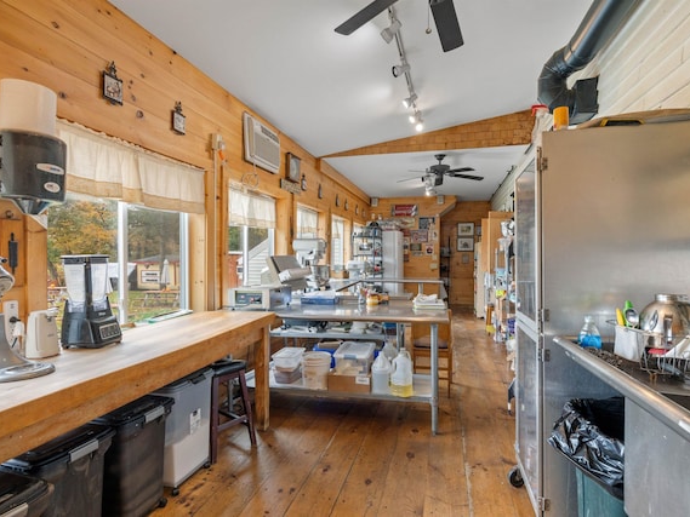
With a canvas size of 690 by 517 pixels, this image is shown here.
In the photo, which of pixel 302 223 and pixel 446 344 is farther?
pixel 302 223

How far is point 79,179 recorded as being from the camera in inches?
83.7

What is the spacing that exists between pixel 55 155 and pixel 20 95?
0.27 metres

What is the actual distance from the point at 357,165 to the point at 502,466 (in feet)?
16.2

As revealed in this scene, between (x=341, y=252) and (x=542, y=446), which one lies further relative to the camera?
(x=341, y=252)

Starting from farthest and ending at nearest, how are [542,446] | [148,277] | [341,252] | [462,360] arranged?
[341,252] > [462,360] > [148,277] > [542,446]

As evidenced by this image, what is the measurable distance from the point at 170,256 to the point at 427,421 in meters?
2.46

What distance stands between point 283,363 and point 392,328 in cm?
149

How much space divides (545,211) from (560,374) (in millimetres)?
709

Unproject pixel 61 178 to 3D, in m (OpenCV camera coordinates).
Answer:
(-1.31, -0.37, 1.76)

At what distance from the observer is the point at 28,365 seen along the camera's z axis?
1.42 meters

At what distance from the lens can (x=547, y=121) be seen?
4.10m

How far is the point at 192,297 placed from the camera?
3225mm

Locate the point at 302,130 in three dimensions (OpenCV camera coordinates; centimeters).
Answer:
(-51, -156, 450)

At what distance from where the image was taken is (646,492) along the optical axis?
97 centimetres

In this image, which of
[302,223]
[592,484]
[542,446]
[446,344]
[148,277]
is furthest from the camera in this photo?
[302,223]

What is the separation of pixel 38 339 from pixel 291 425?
1805mm

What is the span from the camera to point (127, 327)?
2.46 meters

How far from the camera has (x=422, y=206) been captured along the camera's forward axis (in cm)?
944

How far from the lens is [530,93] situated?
4.23 meters

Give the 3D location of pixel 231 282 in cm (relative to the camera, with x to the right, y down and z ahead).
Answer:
(-118, 25, 387)

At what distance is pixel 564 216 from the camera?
152 cm

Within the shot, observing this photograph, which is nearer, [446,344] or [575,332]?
[575,332]
